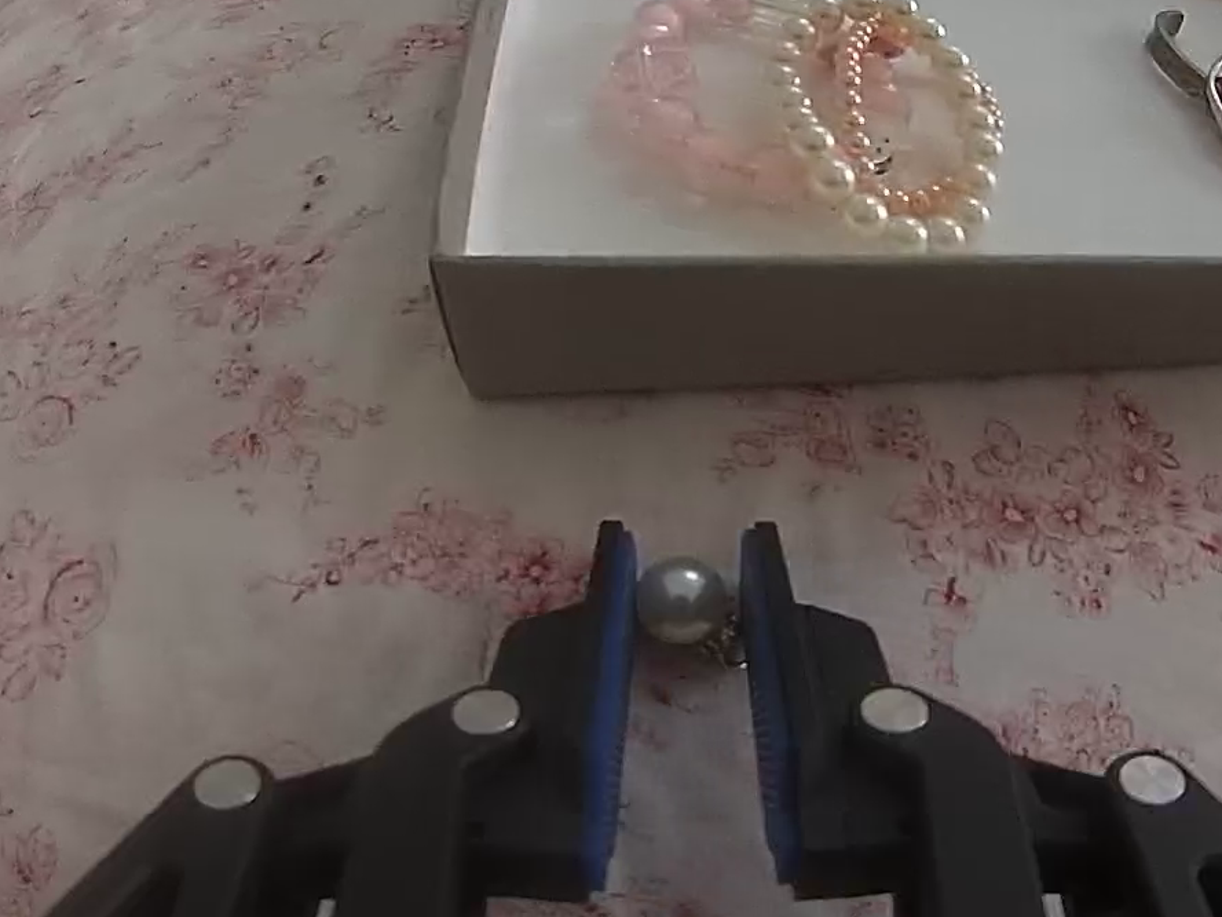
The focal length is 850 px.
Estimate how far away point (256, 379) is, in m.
0.149
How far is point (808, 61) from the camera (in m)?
0.185
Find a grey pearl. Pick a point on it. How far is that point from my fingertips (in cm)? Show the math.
Where the fingertips would meet: pixel (685, 567), depth ~ 13.1 cm
Grey pearl: pixel (683, 603), depth ~ 11.6 cm
Ahead = object depth - fingertip depth = 11.6 - 13.1 = -1.5 cm
Right of the fingertips ~ 0.0 cm
Down from the fingertips ~ 0.1 cm
Straight-line distance = sqrt(ahead**2 + right**2 + down**2) = sqrt((-1.5)**2 + 0.0**2 + 0.1**2) = 1.5 cm
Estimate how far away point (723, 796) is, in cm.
10.6
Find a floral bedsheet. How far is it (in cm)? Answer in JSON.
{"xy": [3, 413], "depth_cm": 14.0}
